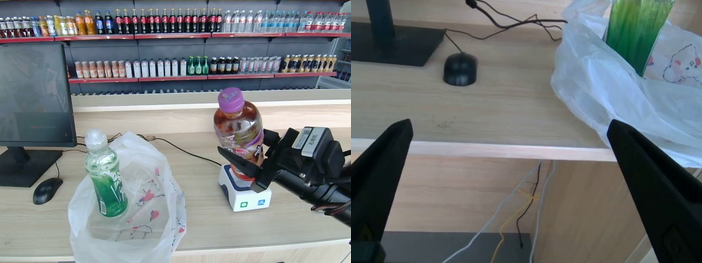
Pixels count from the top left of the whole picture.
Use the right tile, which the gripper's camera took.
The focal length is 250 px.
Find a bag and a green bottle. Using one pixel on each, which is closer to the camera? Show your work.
Bag: pixel (664, 85), depth ≈ 22.8 cm
Green bottle: pixel (639, 25), depth ≈ 27.5 cm
Comparison: 22.8 < 27.5
Answer: bag
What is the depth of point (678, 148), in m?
0.24
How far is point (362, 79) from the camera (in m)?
0.37
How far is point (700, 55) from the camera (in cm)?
35.6
